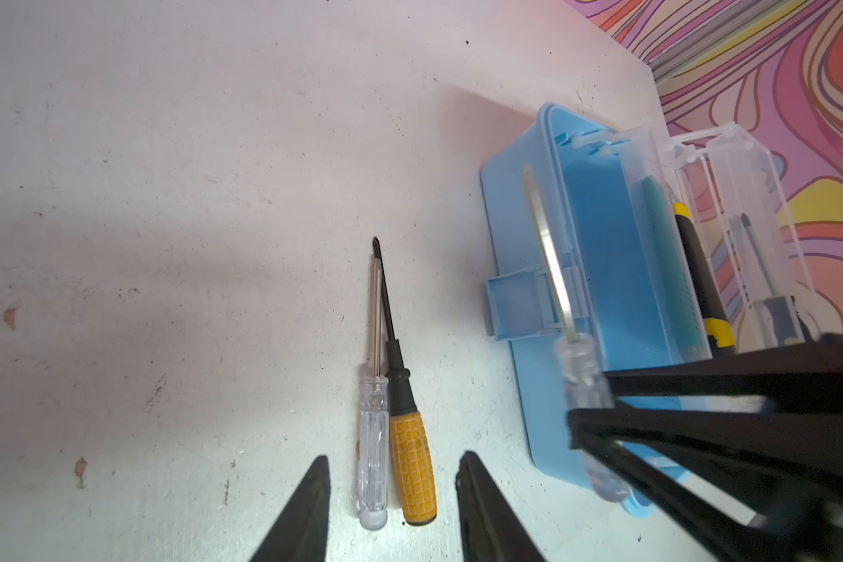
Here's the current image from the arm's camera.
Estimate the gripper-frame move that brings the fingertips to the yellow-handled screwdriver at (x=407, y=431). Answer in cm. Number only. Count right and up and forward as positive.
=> (1.0, -6.6, 7.4)
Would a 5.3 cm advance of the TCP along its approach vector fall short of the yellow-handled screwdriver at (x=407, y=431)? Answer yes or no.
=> Yes.
